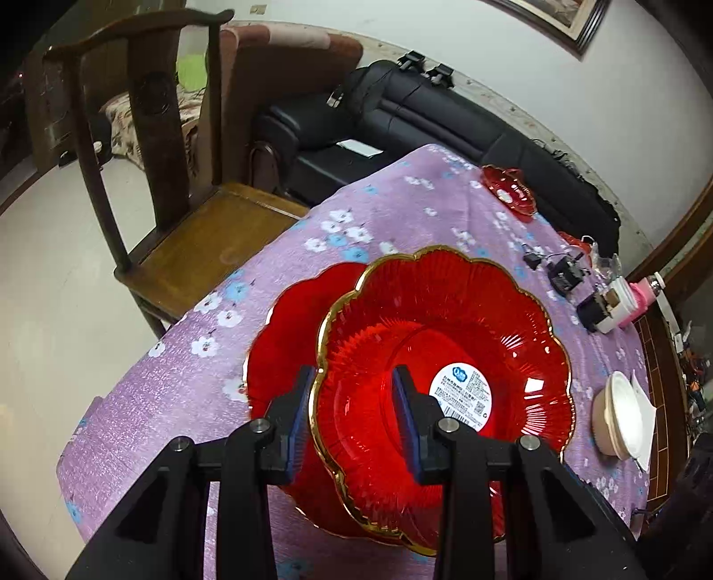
The range from the camera to the purple cloth at (392, 205) is 34.9 cm.
Seen from the camera, the point at (383, 427) lies at a depth of 12.3 cm.
Seen from the camera, the point at (417, 110) lies at a depth of 116.2 cm.
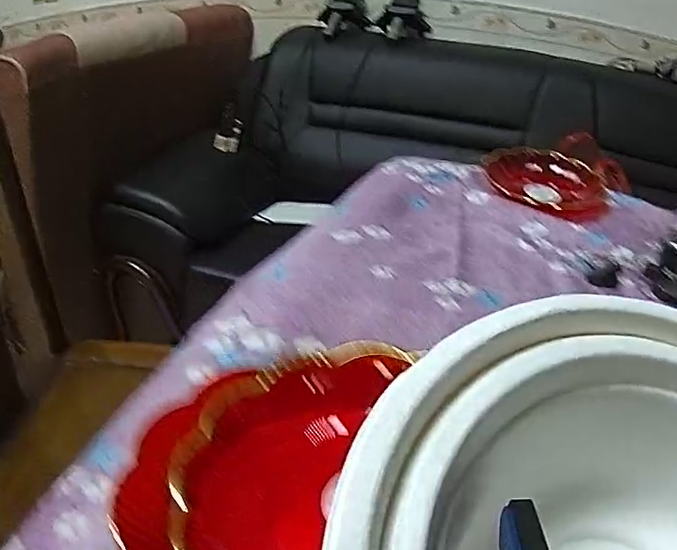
The range from the camera to the point at (82, 326) is 143.1 cm.
Seen from the camera, the point at (114, 121) lies at a depth of 135.8 cm.
Seen from the camera, the point at (339, 27) lies at a depth of 167.6 cm.
